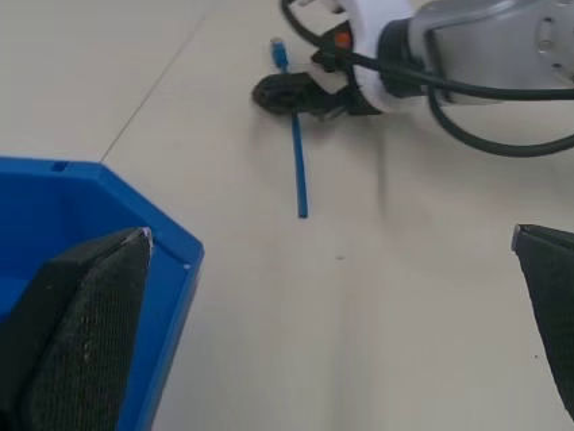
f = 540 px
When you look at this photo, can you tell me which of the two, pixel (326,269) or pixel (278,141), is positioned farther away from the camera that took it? pixel (278,141)
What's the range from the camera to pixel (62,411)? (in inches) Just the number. 2.6
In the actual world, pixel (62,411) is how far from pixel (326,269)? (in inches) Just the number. 9.5
